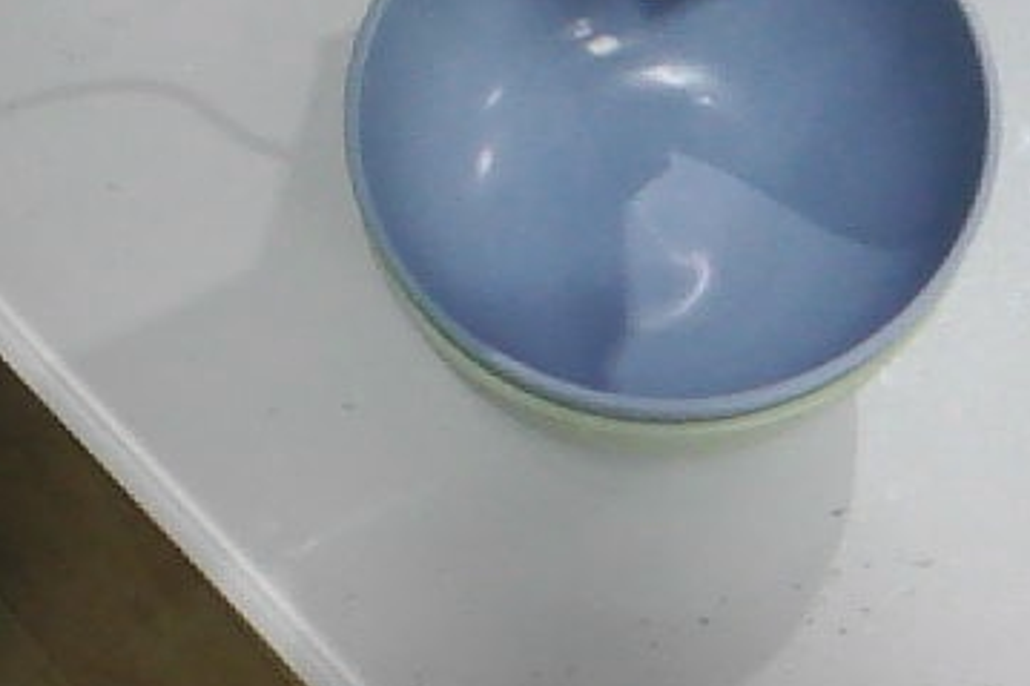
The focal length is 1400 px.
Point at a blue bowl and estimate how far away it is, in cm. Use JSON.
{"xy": [672, 208], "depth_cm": 35.3}
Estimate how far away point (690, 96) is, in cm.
35.9
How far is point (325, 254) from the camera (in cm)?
36.8
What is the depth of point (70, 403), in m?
0.354
